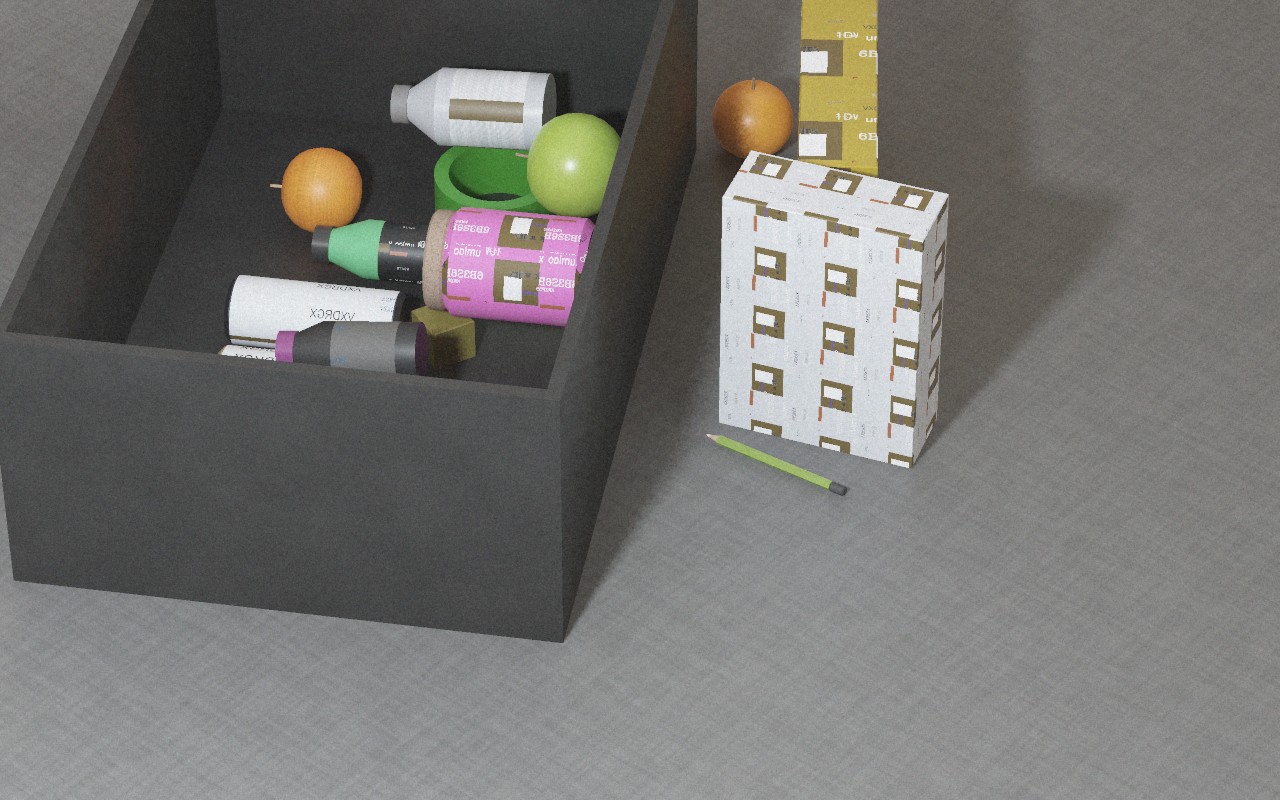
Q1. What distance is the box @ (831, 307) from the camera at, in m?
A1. Approx. 3.25 m

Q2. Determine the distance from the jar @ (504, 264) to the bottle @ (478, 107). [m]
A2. Approx. 0.21 m

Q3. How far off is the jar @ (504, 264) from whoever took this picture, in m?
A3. Approx. 3.34 m

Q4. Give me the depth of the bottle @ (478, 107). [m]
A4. Approx. 3.50 m

